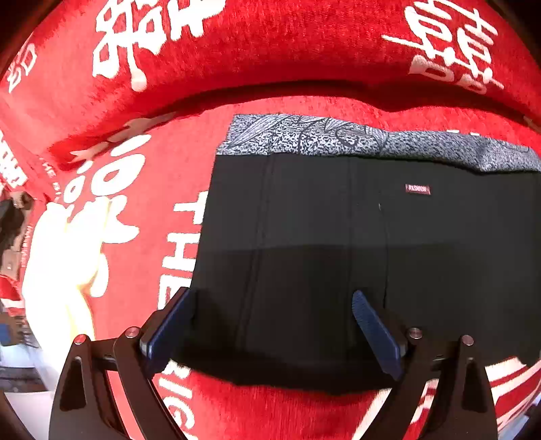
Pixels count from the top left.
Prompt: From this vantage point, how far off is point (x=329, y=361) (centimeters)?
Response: Close to 9.8 cm.

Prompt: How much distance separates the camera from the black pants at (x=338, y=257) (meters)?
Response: The depth is 0.112 m.

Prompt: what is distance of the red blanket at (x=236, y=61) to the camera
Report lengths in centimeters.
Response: Roughly 15.2 cm.

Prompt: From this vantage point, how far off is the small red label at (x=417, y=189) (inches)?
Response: It's about 4.5 in away.

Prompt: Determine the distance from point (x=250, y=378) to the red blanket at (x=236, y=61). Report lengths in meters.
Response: They're about 0.260 m apart.

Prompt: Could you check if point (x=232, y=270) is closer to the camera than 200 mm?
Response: Yes

